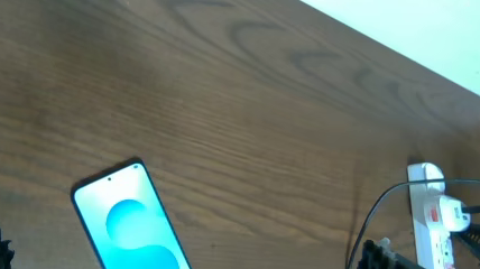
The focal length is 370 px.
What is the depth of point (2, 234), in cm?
29.0
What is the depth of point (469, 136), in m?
0.713
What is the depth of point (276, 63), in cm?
48.9
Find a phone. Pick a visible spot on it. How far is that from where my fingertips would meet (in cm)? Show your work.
Where the fingertips would meet: pixel (182, 266), depth ≈ 9.5 cm
Phone: pixel (113, 196), depth ≈ 33.1 cm
Forward = object depth - fingertip depth = 33.1 - 9.5 = 23.6 cm
Right of the fingertips ≈ -6.5 cm
Down from the fingertips ≈ 2.0 cm
Straight-line distance = √(forward² + right² + down²) = √(23.6² + (-6.5)² + 2.0²) = 24.6 cm
